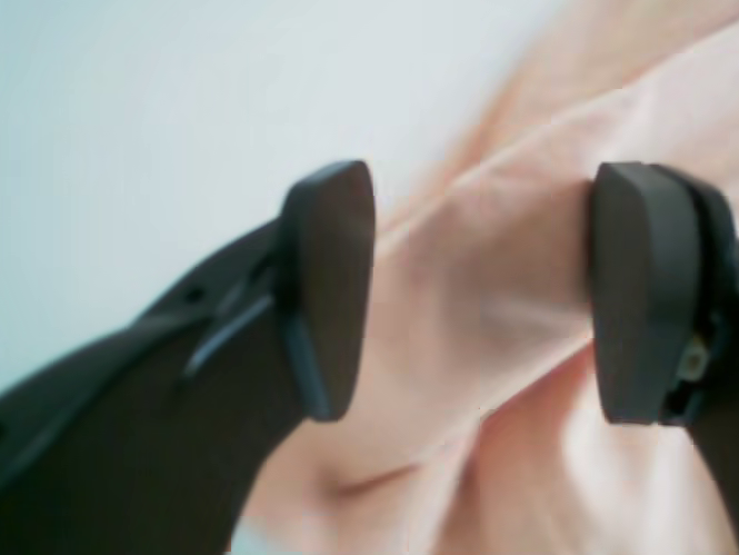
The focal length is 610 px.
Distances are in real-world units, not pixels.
distance the spot at (220, 306) to the spot at (213, 36) - 11.1 centimeters
3D dist the spot at (623, 534) to the spot at (601, 526) - 0.6 centimeters
more distant: the spot at (213, 36) or the spot at (220, 306) - the spot at (213, 36)
